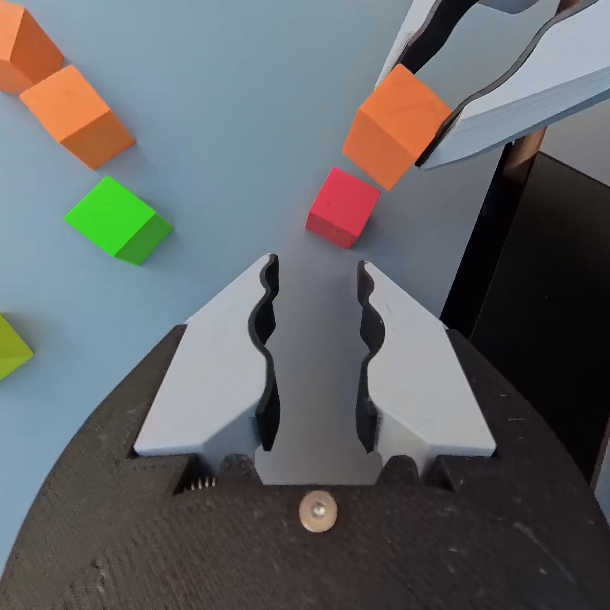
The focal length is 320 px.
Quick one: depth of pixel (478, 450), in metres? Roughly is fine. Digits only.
0.06
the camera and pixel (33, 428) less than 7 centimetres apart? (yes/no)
no
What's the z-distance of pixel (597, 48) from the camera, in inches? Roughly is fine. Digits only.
3
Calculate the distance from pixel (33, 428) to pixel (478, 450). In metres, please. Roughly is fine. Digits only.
0.18
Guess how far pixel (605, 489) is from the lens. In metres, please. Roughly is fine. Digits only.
0.17
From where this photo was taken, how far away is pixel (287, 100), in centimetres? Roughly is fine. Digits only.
17
